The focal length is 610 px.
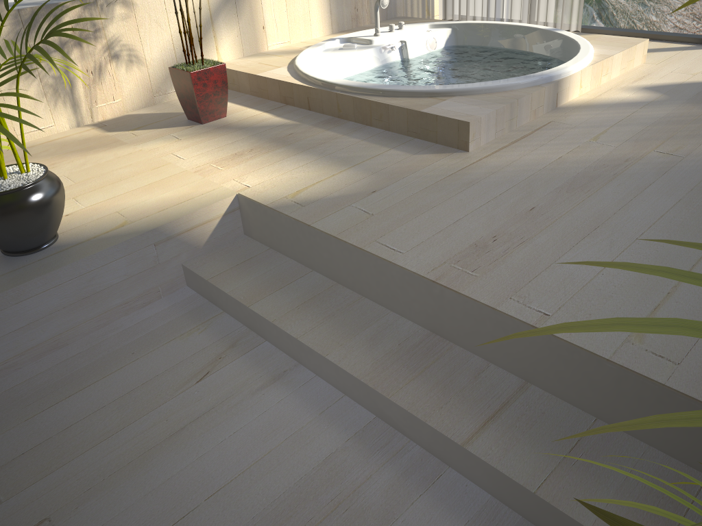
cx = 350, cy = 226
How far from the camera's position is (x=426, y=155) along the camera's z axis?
2.42 m

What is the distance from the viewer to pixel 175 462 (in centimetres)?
149

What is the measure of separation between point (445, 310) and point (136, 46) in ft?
7.85

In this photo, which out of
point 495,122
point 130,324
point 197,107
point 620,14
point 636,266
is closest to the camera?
point 636,266

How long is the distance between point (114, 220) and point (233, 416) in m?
0.88

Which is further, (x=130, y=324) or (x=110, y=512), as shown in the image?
(x=130, y=324)

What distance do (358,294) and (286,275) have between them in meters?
0.27

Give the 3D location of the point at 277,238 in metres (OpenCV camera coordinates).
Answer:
(-0.26, 0.04, 2.13)

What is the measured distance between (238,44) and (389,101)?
139cm

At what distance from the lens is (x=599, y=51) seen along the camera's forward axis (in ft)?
10.4

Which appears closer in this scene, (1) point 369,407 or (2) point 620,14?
(1) point 369,407

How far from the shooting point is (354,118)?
9.27ft

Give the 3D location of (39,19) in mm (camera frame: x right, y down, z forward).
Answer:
(-1456, -969, 2836)

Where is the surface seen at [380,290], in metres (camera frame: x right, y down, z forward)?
(0.09, 0.19, 1.81)

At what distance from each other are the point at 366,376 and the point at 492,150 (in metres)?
1.21

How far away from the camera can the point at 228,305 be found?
6.52ft

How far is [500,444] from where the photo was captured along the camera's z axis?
135 cm

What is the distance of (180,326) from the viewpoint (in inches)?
77.9

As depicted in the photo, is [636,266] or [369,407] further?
[369,407]

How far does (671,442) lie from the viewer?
1275mm

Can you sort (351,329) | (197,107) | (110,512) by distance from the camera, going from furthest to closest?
(197,107)
(351,329)
(110,512)

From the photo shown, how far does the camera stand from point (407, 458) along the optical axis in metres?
1.45

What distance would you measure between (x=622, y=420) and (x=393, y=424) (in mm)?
531
